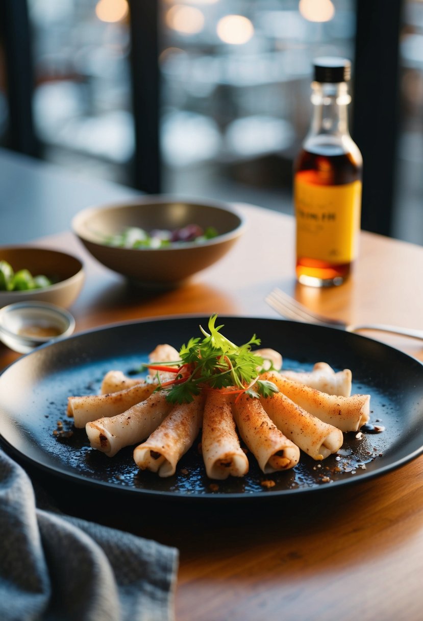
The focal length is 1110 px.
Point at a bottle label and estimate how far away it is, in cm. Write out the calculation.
Pixel: (327, 220)
Edge pixels: (322, 185), (332, 262)
Apparent size = √((332 - 322)² + (262 - 185)²) = 78 px
Real size ≈ 6.8 cm
Depth = focal length · real size / apparent size = 1110 · 6.8 / 78 = 96.8 cm
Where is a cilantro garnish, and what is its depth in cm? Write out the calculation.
Pixel: (215, 367)
Edge pixels: (145, 365), (262, 364)
Apparent size = √((262 - 145)² + (365 - 364)²) = 117 px
Real size ≈ 7.8 cm
Depth = focal length · real size / apparent size = 1110 · 7.8 / 117 = 74.0 cm
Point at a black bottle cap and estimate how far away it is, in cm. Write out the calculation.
Pixel: (331, 69)
Edge pixels: (314, 69), (350, 71)
Apparent size = √((350 - 314)² + (71 - 69)²) = 36 px
Real size ≈ 3.0 cm
Depth = focal length · real size / apparent size = 1110 · 3.0 / 36 = 92.5 cm
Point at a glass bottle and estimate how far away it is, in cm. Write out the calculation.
Pixel: (327, 182)
Edge pixels: (322, 286), (331, 59)
Apparent size = √((331 - 322)² + (286 - 59)²) = 227 px
Real size ≈ 19.7 cm
Depth = focal length · real size / apparent size = 1110 · 19.7 / 227 = 96.3 cm
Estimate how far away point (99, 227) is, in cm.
108.4
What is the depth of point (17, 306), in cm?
89.6
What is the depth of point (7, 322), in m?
0.888
